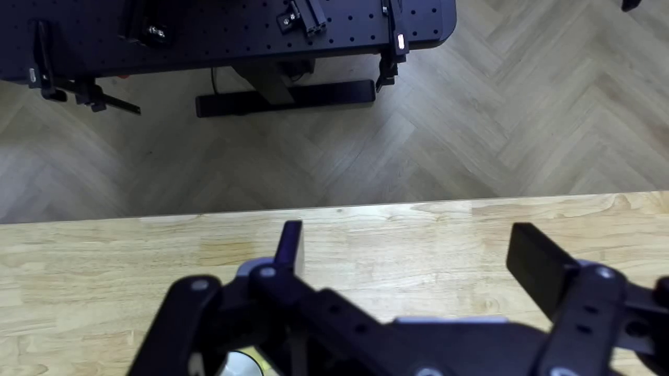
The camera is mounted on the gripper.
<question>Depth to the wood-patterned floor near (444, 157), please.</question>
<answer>134.7 centimeters.</answer>
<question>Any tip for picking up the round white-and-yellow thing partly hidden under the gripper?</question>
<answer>Get a clearer view first, then grip gently</answer>
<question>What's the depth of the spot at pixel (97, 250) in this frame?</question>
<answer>63.8 centimeters.</answer>
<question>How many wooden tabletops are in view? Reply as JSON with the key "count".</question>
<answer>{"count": 1}</answer>
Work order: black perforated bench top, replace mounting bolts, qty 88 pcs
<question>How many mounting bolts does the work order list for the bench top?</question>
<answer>The work order lists 88 pcs.</answer>
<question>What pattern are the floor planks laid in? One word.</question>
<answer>Herringbone</answer>
